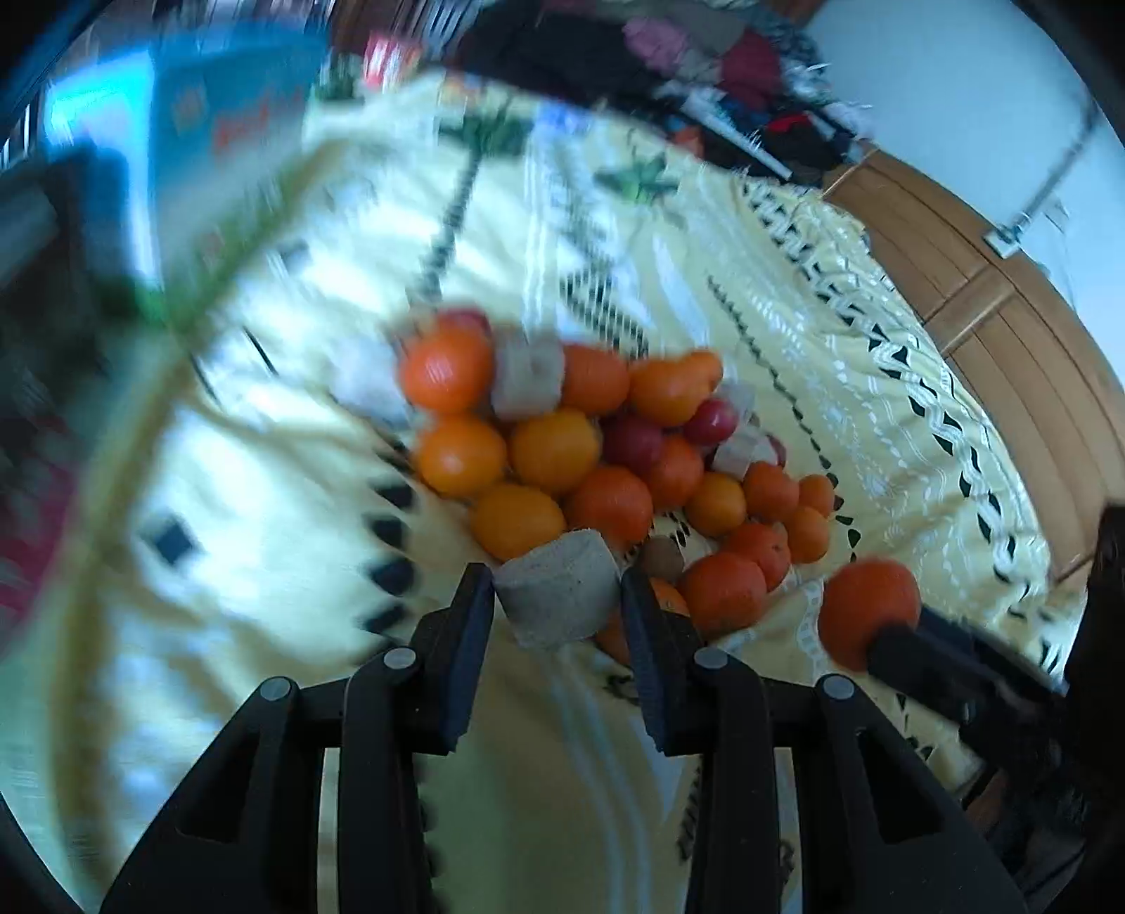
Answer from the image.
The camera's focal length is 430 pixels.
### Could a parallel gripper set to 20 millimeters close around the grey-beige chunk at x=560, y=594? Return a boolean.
false

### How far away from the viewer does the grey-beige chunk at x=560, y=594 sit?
108 millimeters

